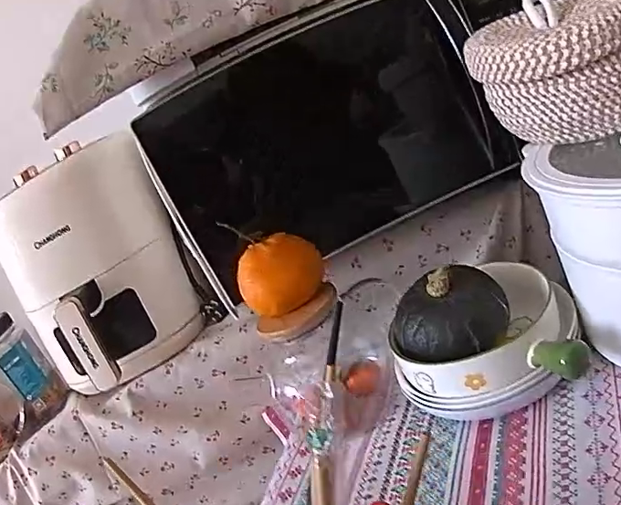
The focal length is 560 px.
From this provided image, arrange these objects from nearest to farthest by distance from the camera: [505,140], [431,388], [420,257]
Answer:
[431,388] → [505,140] → [420,257]

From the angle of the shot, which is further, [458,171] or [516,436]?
[458,171]

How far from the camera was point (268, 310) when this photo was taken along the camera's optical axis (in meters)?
0.513

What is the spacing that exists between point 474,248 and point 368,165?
7.05 inches

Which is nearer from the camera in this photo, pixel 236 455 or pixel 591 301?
pixel 591 301

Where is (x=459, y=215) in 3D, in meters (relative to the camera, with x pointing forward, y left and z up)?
(0.676, -0.180, 0.048)

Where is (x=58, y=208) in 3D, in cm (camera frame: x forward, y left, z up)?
(63.3, 30.3, 6.7)

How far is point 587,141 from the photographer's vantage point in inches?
16.63

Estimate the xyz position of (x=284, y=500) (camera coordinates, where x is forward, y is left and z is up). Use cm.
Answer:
(47.7, 2.9, -22.2)

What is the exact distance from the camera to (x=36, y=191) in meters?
0.626

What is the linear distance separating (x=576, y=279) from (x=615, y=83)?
161mm

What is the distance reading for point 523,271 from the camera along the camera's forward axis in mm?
490

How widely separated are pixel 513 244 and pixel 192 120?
41.2 cm

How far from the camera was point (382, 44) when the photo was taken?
0.578 m

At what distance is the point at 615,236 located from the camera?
338 mm

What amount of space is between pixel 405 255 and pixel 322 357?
21.2 centimetres

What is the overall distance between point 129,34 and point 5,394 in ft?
1.644

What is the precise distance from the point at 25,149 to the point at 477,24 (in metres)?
0.705

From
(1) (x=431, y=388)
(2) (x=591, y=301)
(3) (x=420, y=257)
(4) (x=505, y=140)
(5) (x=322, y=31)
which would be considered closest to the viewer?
(2) (x=591, y=301)

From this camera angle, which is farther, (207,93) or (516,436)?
(207,93)

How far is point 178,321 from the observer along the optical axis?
2.306 feet

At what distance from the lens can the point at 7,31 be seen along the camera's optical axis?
0.798m

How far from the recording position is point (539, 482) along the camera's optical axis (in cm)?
35.7
